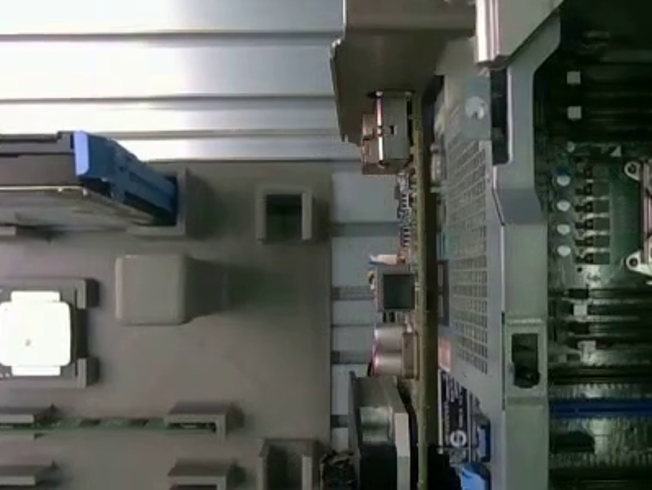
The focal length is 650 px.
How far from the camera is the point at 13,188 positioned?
25.2 cm

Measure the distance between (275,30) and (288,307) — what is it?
173 mm

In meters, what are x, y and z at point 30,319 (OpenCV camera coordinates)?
(-0.173, 0.044, 0.382)

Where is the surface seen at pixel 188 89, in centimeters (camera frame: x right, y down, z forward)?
(-8.5, -9.6, 41.1)

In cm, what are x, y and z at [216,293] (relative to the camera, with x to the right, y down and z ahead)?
(-5.9, 2.7, 35.4)

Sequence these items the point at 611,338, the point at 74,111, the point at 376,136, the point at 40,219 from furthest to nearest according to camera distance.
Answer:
the point at 74,111
the point at 611,338
the point at 40,219
the point at 376,136

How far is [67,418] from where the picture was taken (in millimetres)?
387

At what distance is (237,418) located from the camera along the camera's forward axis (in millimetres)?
392

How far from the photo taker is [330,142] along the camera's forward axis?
1.331ft

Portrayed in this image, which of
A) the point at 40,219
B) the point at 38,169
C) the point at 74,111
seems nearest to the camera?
the point at 38,169

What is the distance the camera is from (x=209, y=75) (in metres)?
0.41

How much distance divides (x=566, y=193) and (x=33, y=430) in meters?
0.34

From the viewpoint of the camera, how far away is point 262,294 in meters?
0.40

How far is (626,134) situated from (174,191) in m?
0.27

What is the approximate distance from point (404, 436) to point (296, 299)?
0.880ft

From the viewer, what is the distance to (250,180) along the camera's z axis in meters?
0.40

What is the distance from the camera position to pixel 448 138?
1.132 feet

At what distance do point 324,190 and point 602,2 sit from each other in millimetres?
183

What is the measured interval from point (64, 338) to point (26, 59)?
0.581 feet

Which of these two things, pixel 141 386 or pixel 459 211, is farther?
pixel 141 386

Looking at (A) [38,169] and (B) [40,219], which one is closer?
(A) [38,169]

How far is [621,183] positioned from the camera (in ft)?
1.25
